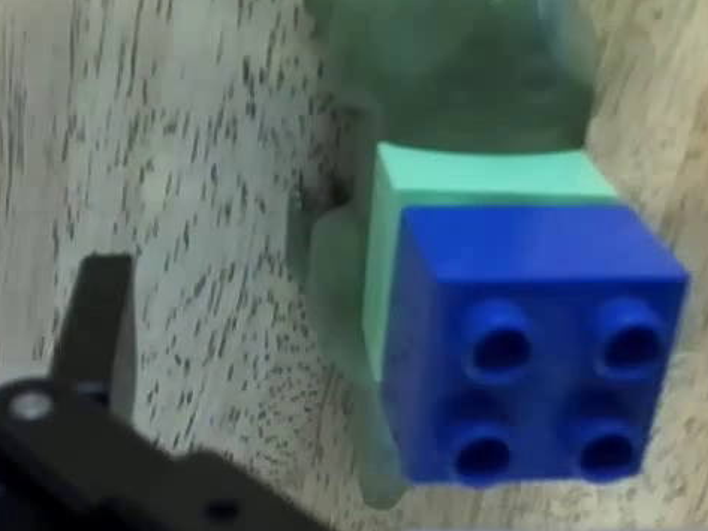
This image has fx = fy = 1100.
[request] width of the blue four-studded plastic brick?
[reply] The real-world width of the blue four-studded plastic brick is close to 3.6 cm.
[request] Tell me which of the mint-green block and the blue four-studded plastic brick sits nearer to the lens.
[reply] Checking the mint-green block against the blue four-studded plastic brick, the one with less depth is the blue four-studded plastic brick.
